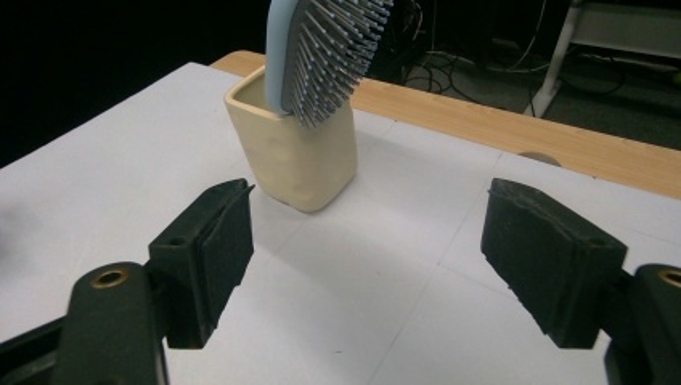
dist point (495, 58) to point (450, 320)?
[A] 86.3cm [B] 179.5cm
B

dist point (575, 180) to point (175, 206)?
[A] 37.7cm [B] 17.9cm
A

dist point (269, 342) to point (108, 81)?
[A] 111.7cm [B] 30.3cm [C] 15.8cm [D] 58.2cm
A

what depth is point (468, 289) at
[A] 54.7cm [B] 262.6cm [C] 25.0cm [D] 119.9cm
C

I wonder if point (575, 180) is further away from the camera than point (495, 58).
[A] Yes [B] No
B

Please tell me the depth of point (269, 342) as seen from the camera.
[A] 24.2cm [B] 11.8cm [C] 16.9cm
A

Estimate the distance between the camera and point (450, 320).
[A] 74.6cm [B] 42.0cm [C] 23.7cm [D] 13.3cm
C

